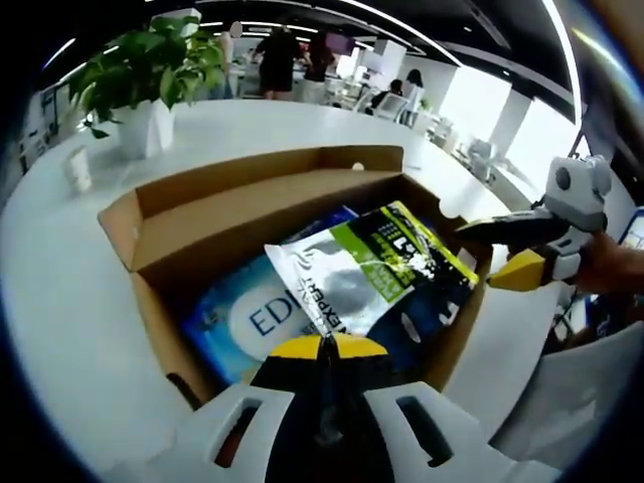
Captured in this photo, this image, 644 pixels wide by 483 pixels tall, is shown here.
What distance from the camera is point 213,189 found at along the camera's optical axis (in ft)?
0.78

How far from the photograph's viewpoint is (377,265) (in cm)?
15.3

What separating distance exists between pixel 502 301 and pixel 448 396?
21.9 centimetres

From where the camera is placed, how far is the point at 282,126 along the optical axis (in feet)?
1.75

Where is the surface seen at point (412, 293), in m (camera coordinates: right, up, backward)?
(0.061, -0.038, -0.145)

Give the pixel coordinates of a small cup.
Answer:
(79,169)

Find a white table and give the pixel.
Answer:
(55,302)

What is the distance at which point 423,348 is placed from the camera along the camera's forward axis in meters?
0.12

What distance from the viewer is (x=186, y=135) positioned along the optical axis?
0.40 metres

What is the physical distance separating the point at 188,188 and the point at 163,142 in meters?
0.26

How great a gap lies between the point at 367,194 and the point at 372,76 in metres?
4.16

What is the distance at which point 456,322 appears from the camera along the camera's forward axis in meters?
0.14

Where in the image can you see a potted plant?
(151, 74)

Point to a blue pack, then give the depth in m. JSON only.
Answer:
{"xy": [247, 317], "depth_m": 0.132}

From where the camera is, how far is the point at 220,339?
12.0 centimetres

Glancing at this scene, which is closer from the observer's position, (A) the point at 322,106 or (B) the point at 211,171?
(B) the point at 211,171

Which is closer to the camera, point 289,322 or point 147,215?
point 289,322

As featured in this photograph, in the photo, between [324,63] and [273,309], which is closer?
[273,309]

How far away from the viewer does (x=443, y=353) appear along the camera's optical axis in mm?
116

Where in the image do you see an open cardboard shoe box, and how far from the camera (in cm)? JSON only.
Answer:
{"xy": [216, 206], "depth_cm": 17.5}

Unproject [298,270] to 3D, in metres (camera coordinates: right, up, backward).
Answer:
(-0.021, -0.020, -0.142)

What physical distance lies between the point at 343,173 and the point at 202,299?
220mm
